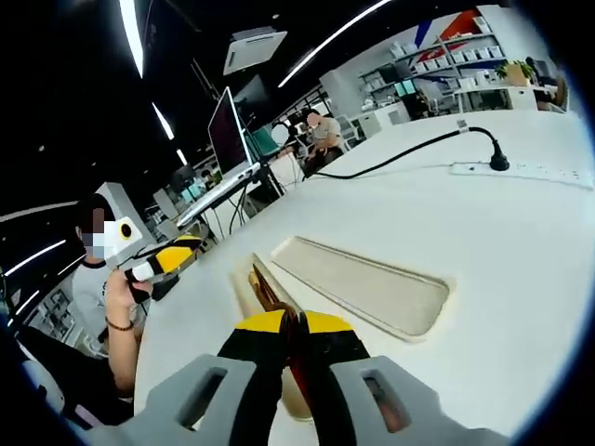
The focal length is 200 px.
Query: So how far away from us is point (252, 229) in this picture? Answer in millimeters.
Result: Maybe 469 millimeters.
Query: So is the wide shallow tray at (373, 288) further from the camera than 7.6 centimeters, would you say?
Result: yes
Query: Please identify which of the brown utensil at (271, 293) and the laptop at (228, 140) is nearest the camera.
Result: The nearer one is the brown utensil.
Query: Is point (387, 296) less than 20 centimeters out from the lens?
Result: yes
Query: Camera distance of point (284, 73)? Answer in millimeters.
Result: Point (284, 73) sits about 3930 millimeters away.
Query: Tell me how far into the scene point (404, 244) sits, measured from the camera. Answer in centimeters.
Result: I'd say 17.8 centimeters.
